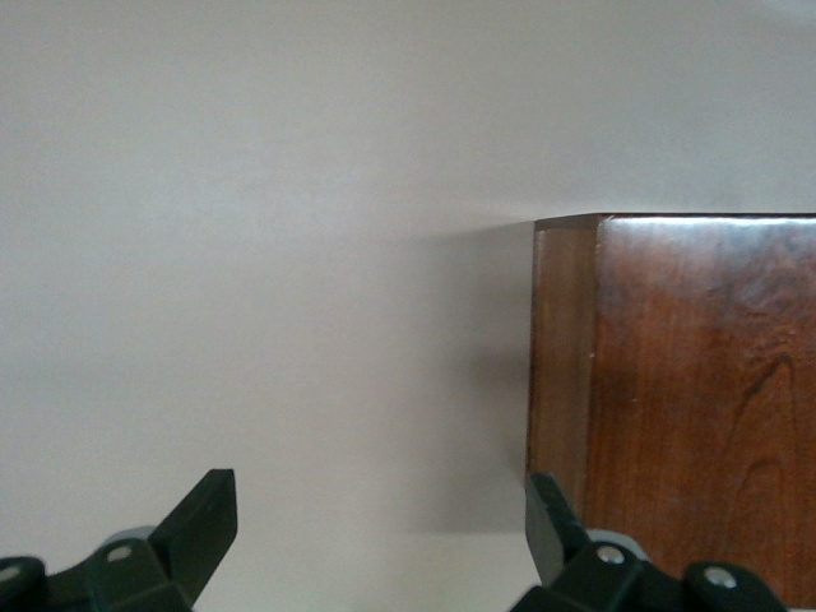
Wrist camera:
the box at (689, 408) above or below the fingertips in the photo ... above
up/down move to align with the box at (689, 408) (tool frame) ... down 0.039 meters
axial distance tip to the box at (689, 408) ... 0.238 meters
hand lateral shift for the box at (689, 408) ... right 0.238 meters
